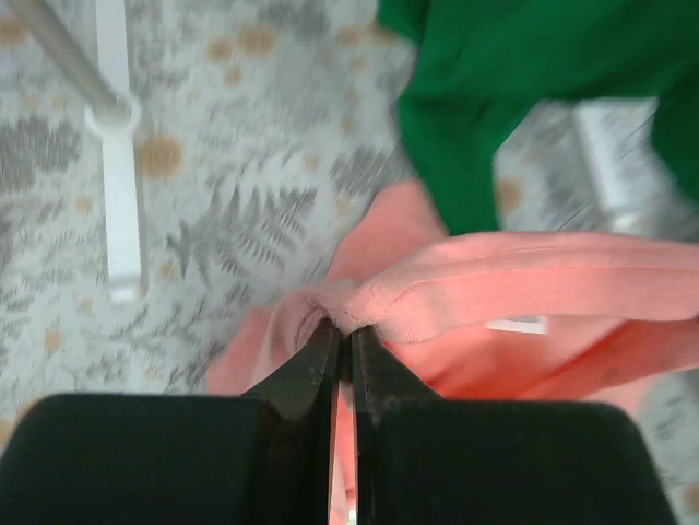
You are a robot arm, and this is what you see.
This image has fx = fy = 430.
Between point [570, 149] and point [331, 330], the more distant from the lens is point [570, 149].
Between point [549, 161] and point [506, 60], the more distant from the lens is point [549, 161].
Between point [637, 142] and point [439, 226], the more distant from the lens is point [637, 142].
